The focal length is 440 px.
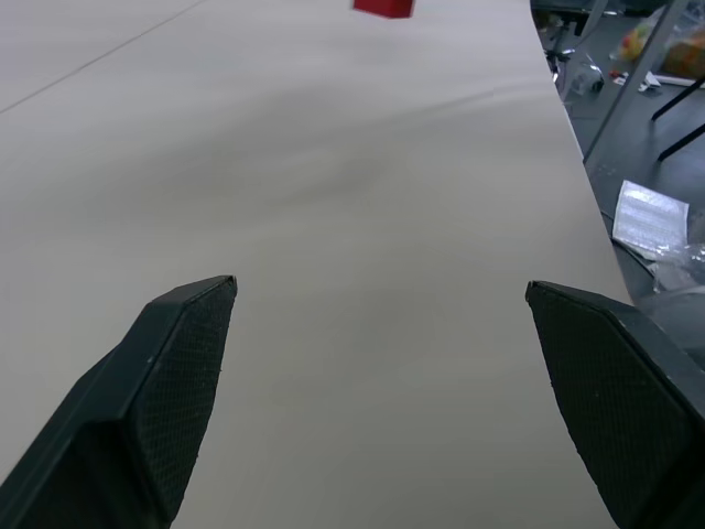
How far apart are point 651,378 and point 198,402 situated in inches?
2.86

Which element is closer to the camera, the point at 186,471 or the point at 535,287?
the point at 186,471

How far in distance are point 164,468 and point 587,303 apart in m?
0.08

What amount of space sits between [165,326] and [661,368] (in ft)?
0.25

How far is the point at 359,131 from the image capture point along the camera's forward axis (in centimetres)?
30.7

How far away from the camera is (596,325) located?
7.5 centimetres

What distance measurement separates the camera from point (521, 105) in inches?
14.12

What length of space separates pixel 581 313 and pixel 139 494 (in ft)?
0.26

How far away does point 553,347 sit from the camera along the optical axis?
0.296 ft

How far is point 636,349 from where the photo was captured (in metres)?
0.07

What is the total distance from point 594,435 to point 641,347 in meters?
0.02

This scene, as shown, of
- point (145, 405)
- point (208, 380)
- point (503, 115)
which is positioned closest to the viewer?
point (145, 405)

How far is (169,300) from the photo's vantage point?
7.7cm

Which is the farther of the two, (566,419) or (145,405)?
(566,419)

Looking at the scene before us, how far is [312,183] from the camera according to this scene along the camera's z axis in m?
0.26

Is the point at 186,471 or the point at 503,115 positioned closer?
the point at 186,471

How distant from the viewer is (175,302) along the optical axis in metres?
0.07

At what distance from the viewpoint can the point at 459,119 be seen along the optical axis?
1.091ft

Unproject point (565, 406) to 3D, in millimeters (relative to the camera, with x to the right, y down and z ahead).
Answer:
(42, 28, 85)

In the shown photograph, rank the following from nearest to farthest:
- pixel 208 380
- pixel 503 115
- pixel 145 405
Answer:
pixel 145 405
pixel 208 380
pixel 503 115

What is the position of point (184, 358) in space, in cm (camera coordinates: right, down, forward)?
(-2.8, 1.5, 7.1)

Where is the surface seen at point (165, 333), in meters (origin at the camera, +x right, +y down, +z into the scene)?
(-0.029, 0.011, 0.068)
